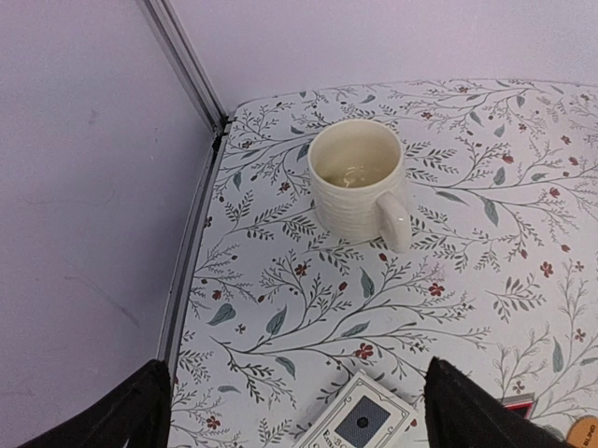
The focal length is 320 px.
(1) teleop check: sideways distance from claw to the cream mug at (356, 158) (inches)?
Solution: right 2.5
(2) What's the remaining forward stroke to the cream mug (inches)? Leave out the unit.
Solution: 10.7
